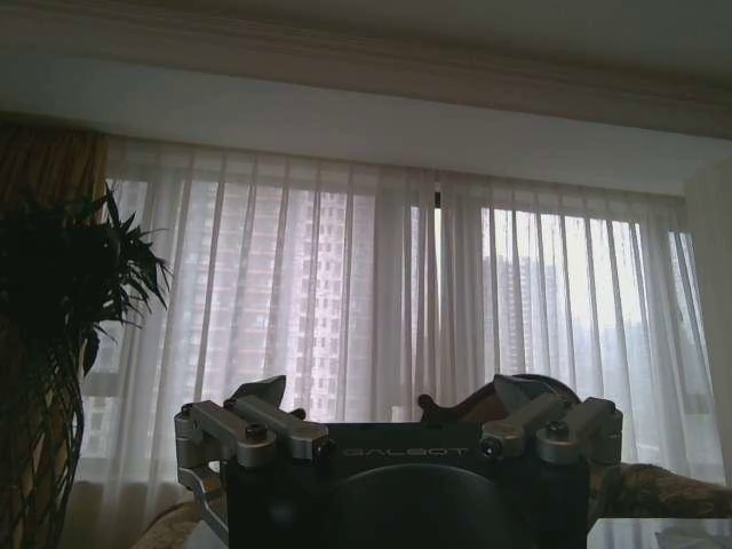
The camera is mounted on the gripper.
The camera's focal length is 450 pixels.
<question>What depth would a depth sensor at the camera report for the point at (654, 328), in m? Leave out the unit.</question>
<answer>2.88</answer>
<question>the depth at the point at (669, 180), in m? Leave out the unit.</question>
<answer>2.68</answer>
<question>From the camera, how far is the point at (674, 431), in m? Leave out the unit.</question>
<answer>2.74</answer>
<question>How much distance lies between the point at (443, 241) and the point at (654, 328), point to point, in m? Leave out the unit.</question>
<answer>1.49</answer>
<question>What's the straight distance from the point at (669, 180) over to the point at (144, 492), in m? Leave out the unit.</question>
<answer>3.39</answer>
